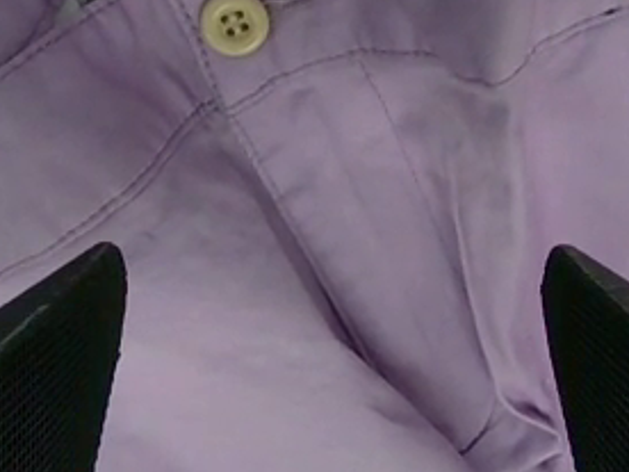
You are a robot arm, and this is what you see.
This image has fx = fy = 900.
Which is the far one, the waistband button at (x=233, y=19) or the point at (x=103, y=466)?
Answer:
The more distant is the point at (x=103, y=466).
Which is the far one, the point at (x=80, y=352) or the point at (x=623, y=101)?
Answer:
The more distant is the point at (x=623, y=101).
Which is the far one, the point at (x=361, y=318) or the point at (x=584, y=128)?
Answer:
The more distant is the point at (x=361, y=318).
The point at (x=90, y=12) — depth in centimetres?
Answer:
Depth: 18.5 centimetres.
does the point at (x=167, y=23) sit further than 10 centimetres away from the lens
(Y/N)
Answer:
Y
What is the Euclidean distance between the waistband button at (x=233, y=19) and the point at (x=584, y=128) in centimetres?
Answer:
About 7.9 centimetres apart.
I need the actual distance from the point at (x=80, y=352) to the point at (x=361, y=318), not the on-screen one. Give it in centimetres.
Answer:
12.3 centimetres or so.
The point at (x=103, y=466) from the point at (x=167, y=23), distance in centimetres?
Answer:
That's roughly 12.0 centimetres.
